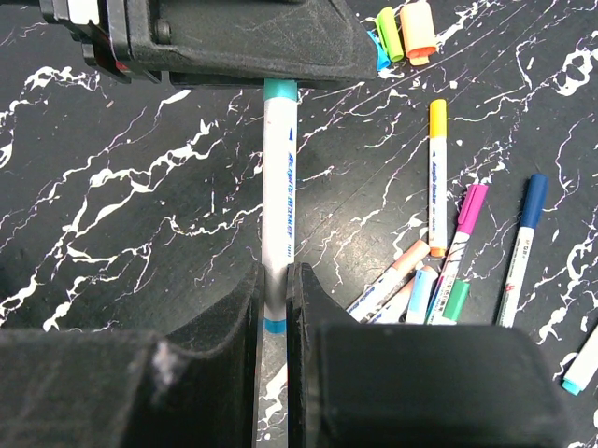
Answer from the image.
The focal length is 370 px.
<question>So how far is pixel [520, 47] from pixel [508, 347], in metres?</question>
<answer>0.347</answer>
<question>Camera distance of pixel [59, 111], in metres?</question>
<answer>0.309</answer>
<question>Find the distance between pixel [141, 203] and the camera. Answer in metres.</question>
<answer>0.298</answer>
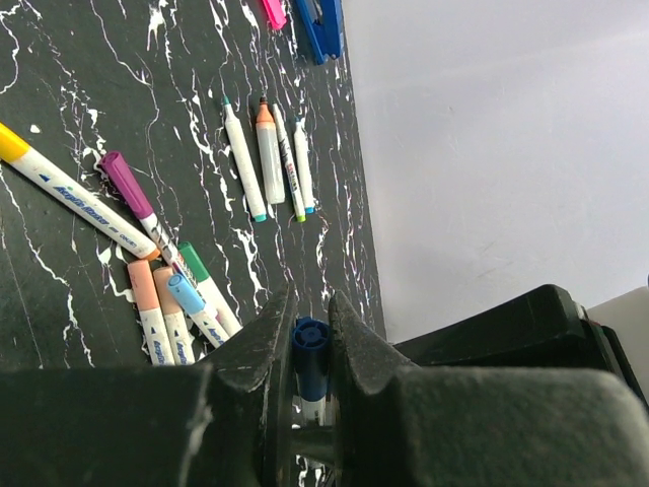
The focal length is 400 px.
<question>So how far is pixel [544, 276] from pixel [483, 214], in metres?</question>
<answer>0.147</answer>
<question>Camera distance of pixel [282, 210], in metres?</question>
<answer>0.426</answer>
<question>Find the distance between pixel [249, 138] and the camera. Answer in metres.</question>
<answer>0.375</answer>
